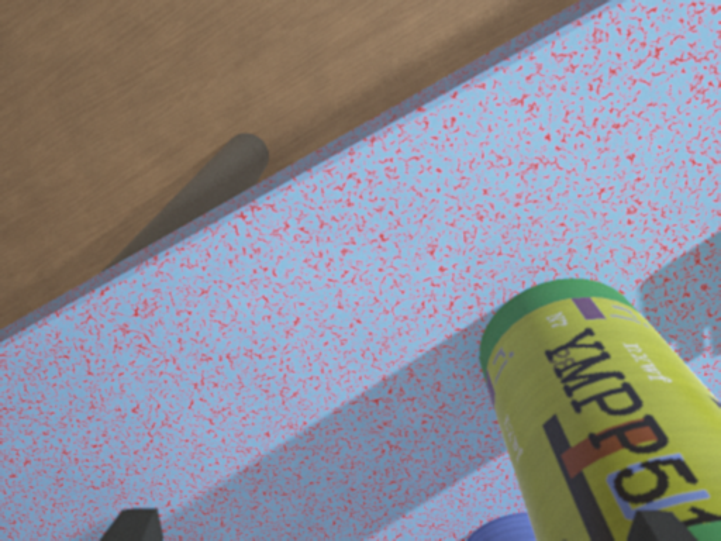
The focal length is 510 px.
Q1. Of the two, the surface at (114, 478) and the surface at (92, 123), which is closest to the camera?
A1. The surface at (114, 478).

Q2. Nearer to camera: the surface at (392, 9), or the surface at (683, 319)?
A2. The surface at (683, 319).

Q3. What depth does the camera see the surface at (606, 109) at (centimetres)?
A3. 17.2 centimetres.

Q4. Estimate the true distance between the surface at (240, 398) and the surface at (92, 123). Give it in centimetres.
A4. 100.7 centimetres.

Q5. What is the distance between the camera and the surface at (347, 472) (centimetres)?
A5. 25.1 centimetres.

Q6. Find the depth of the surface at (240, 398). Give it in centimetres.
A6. 23.0 centimetres.

